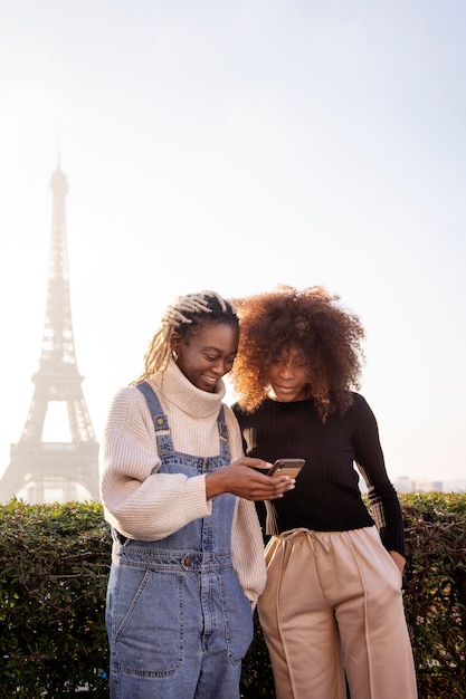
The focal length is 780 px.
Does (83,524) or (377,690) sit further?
(83,524)

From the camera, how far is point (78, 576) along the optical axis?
3.38 meters

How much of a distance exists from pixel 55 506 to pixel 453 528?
2.17 m

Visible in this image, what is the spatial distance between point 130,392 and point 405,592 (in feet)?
7.03

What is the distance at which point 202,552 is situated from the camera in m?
2.44

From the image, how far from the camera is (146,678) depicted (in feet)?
7.47

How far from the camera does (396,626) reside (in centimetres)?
284

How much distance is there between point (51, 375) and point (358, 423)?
37527 millimetres

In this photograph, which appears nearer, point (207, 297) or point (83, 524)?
point (207, 297)

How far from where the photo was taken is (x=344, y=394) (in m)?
3.00

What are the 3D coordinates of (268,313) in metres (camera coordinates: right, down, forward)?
(0.14, -0.14, 3.06)

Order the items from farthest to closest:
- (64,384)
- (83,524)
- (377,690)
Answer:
(64,384)
(83,524)
(377,690)

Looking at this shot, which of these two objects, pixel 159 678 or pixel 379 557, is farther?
pixel 379 557

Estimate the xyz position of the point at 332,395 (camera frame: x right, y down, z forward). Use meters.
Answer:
(0.39, 0.18, 3.01)

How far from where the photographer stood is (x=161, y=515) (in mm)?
2268

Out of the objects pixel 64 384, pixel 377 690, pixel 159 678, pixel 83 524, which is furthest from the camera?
pixel 64 384

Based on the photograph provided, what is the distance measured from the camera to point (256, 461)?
2.30m

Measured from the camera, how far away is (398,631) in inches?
112

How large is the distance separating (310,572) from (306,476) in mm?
349

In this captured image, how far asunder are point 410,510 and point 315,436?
4.89 ft

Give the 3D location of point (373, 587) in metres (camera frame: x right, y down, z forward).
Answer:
(0.51, 0.87, 2.82)

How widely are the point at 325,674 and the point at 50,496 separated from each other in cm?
3529

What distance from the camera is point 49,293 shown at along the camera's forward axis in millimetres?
41625
